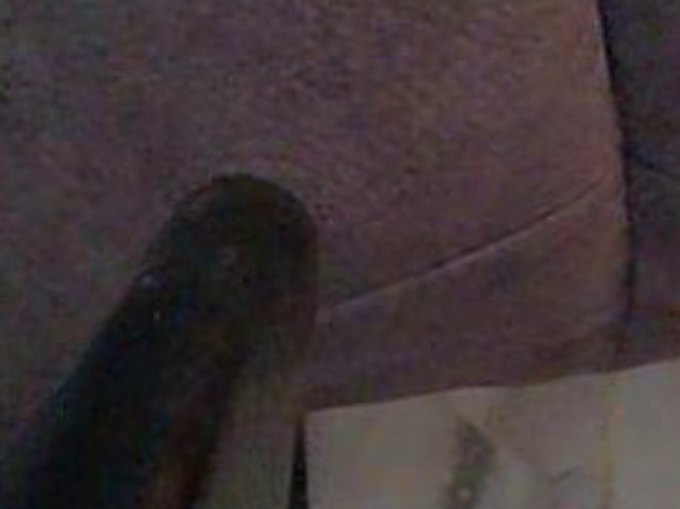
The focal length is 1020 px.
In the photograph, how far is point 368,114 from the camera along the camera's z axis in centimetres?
20.3

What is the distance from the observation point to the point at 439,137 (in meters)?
0.21

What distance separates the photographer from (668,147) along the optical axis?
222 millimetres

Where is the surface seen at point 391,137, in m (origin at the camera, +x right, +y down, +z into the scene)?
(0.011, -0.024, 0.206)

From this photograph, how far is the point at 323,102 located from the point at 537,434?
0.49m

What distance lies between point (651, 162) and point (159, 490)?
18.5 centimetres

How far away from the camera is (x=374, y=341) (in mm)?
235

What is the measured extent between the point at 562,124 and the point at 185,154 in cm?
8.1

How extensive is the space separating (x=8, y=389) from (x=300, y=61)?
3.67 inches

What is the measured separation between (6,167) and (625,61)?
0.429ft

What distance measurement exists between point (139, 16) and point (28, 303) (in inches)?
2.47

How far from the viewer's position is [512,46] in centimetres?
20.7

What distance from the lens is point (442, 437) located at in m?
0.65

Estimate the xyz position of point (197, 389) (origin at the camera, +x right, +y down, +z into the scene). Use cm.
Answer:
(-0.9, 0.9, 6.8)

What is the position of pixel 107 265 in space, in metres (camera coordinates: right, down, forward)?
(-0.046, 0.002, 0.207)

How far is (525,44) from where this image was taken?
208 mm

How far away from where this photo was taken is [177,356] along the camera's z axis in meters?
0.07

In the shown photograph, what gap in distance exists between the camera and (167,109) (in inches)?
7.72
